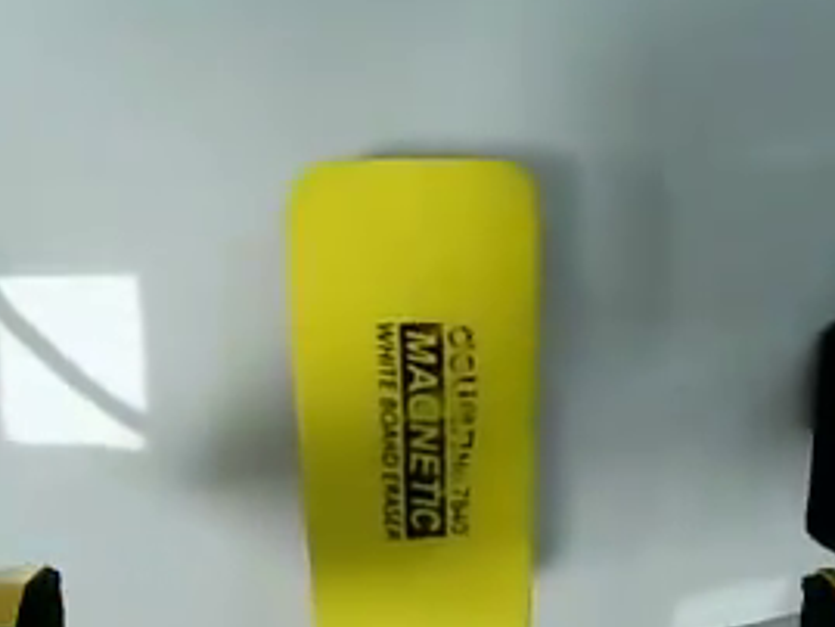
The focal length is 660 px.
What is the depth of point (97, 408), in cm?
14.7
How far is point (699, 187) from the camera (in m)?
0.158
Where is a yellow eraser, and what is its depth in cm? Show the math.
Position in the image: (411, 246)
Opposite edges: (299, 409), (535, 409)
Apparent size = 535 - 299 = 236 px
Real size ≈ 4.7 cm
Distance = focal length * real size / apparent size = 660 * 4.7 / 236 = 13.1 cm
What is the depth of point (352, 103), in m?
0.147
